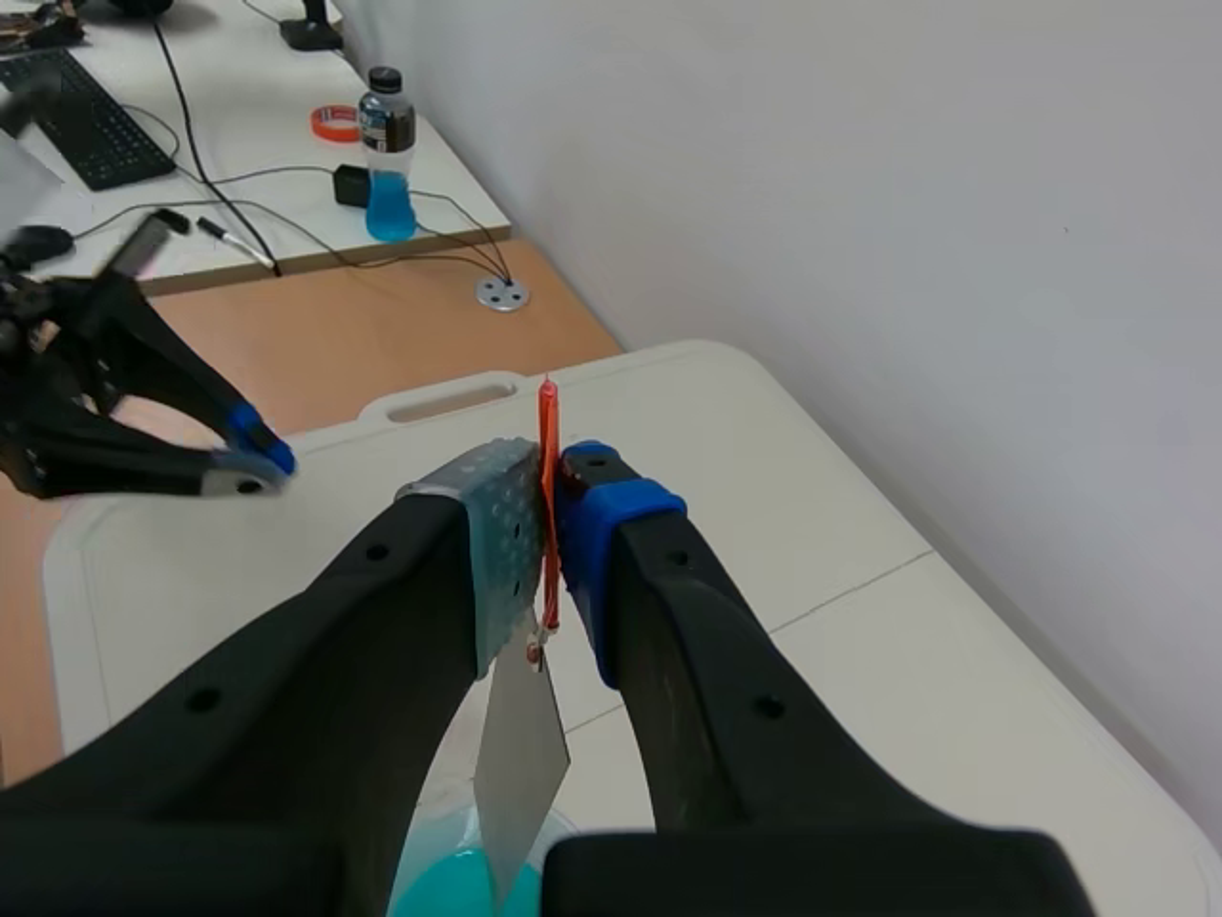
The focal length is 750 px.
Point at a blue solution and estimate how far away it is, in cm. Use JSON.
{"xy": [388, 218], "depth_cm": 104.6}
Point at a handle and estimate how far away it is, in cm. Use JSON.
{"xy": [485, 386], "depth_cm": 61.0}
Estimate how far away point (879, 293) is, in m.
0.65
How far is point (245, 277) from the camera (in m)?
0.96
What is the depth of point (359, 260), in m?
1.03
